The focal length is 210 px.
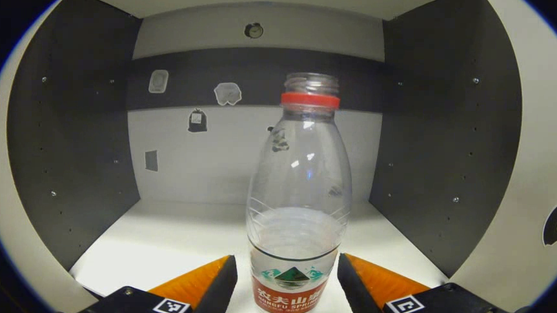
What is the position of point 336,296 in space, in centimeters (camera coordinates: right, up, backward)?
(6.1, -17.2, -16.8)

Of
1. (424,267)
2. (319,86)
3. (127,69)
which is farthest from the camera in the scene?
(127,69)

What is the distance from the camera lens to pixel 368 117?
0.346m

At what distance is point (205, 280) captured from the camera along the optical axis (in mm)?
101

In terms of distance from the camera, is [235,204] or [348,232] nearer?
[348,232]

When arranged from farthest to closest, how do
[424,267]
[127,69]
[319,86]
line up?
[127,69]
[424,267]
[319,86]

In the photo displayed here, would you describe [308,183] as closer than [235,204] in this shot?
Yes

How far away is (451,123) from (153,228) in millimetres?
460

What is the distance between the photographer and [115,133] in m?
0.280

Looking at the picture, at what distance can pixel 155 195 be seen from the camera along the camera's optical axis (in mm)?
364

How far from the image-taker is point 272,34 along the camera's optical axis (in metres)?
0.302

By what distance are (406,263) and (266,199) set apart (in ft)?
0.814

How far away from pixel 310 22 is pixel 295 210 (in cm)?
37.0

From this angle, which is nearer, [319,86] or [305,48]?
[319,86]

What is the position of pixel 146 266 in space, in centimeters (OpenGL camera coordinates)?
(-17.3, -15.7, -18.8)

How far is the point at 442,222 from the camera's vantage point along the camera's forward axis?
0.185m

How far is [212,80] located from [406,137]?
0.334 metres

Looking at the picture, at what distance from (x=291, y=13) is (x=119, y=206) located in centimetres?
50.4

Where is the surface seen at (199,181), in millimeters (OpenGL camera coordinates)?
(-146, -52, -361)

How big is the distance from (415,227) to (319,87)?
0.281 meters

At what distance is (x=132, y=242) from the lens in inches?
9.00

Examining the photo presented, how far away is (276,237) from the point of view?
0.094 meters

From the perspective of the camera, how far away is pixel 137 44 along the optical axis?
28.2 cm
